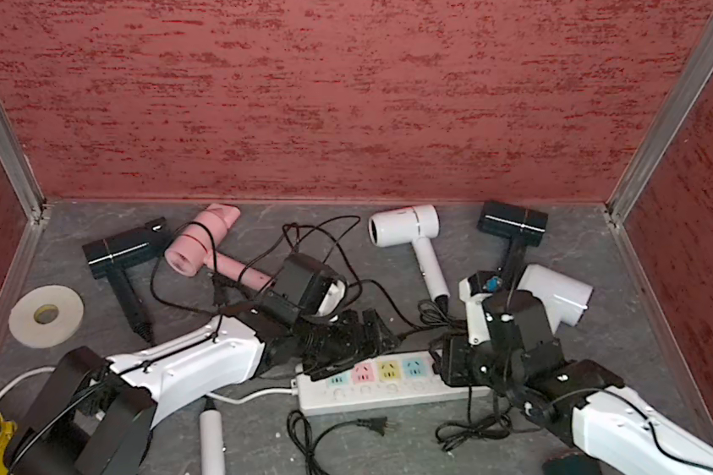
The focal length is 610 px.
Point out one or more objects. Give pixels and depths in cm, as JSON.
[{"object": "black hair dryer", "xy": [112, 256], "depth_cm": 107.4}]
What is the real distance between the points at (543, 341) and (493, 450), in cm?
32.7
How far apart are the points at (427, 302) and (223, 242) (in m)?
0.389
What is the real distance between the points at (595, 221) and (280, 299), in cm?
78.8
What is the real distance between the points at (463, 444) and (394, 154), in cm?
54.2
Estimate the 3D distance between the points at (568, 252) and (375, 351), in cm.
57.8
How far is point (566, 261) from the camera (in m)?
1.158
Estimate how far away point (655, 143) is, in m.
1.112
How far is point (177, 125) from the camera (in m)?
1.118
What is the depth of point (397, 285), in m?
1.096
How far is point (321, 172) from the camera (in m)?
1.202
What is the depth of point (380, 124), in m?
1.108
